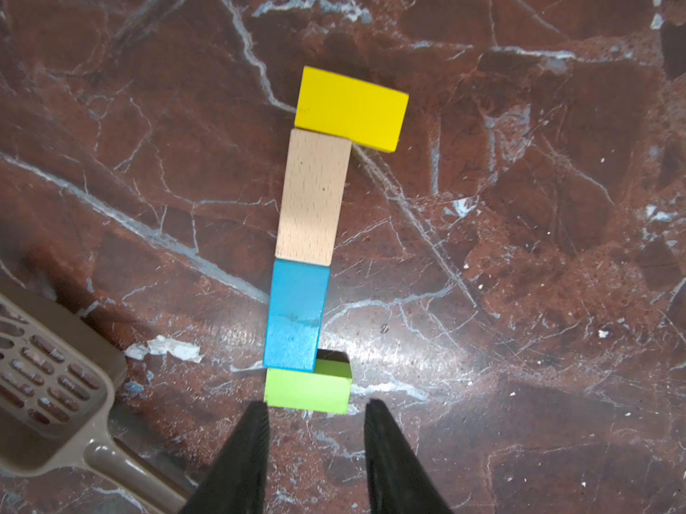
the scoop at pixel column 9, row 374 L/R of the fingertips: Left
the scoop at pixel column 9, row 374 forward distance from tips along the gripper's axis: 6 cm
